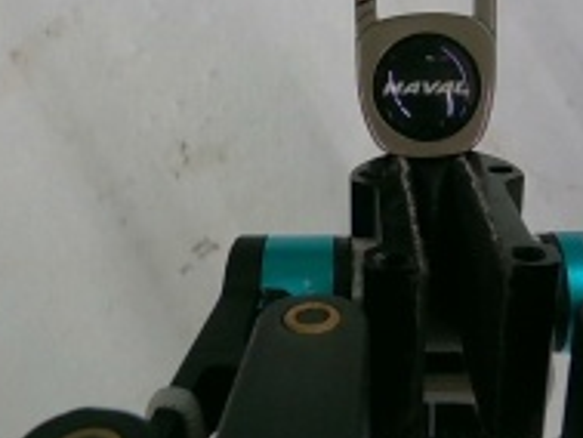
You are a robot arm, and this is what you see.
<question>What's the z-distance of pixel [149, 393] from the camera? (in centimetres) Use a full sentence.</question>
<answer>Pixel [149, 393] has a depth from the camera of 23.3 centimetres.</answer>
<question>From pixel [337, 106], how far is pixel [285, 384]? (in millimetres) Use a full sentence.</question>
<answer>In the real scene, pixel [337, 106] and pixel [285, 384] are separated by 171 millimetres, point to point.</answer>
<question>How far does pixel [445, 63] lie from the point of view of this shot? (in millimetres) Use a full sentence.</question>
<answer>From where the picture was taken, pixel [445, 63] is about 90 millimetres away.</answer>
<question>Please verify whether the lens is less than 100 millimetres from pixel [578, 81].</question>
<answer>no</answer>
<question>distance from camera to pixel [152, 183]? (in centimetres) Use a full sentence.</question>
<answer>Pixel [152, 183] has a depth from the camera of 23.6 centimetres.</answer>
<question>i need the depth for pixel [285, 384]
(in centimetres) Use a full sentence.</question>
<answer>From where the picture was taken, pixel [285, 384] is about 6.2 centimetres away.</answer>
